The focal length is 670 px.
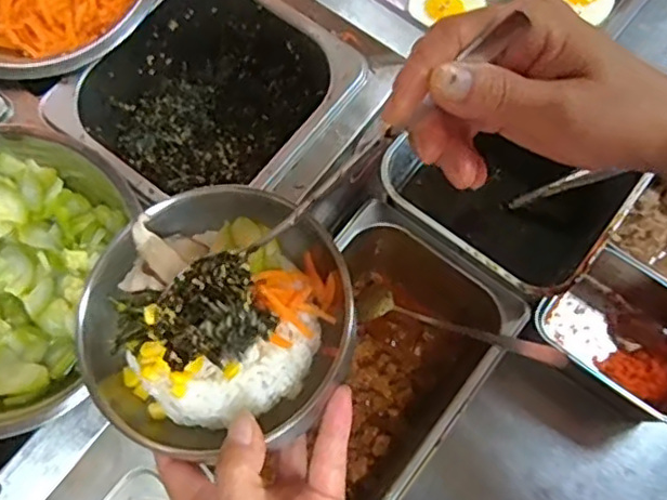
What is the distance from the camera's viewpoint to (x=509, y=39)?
0.26 meters

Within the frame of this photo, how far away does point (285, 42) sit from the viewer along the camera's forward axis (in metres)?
0.49

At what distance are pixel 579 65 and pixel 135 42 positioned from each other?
335mm

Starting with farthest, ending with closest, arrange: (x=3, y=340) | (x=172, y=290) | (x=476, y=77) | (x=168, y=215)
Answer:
(x=3, y=340), (x=168, y=215), (x=172, y=290), (x=476, y=77)

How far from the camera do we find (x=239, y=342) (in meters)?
0.32

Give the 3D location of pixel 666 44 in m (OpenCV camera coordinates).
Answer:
(0.375, -0.231, 0.764)

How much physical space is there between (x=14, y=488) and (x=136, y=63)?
11.76 inches

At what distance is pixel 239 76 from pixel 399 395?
29.9 centimetres

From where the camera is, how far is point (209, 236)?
355 mm

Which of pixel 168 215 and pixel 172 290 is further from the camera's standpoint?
pixel 168 215

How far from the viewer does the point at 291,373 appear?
1.077 feet

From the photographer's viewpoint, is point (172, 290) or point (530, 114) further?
point (172, 290)

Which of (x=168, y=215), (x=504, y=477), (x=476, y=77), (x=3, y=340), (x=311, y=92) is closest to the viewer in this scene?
(x=476, y=77)

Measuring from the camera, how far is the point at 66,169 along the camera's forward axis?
42.2 centimetres

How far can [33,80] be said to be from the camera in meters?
0.44

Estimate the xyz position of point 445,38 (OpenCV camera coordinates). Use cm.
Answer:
(4.2, -8.0, 25.5)

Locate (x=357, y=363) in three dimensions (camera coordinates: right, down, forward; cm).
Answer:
(2.1, 10.1, 59.4)

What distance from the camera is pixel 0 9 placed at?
460 millimetres

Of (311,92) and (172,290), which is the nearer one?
(172,290)

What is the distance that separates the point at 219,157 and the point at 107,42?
10.7cm

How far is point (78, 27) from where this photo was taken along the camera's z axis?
1.504 ft

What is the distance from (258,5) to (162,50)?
0.08 m

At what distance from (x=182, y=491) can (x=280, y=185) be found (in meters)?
0.20
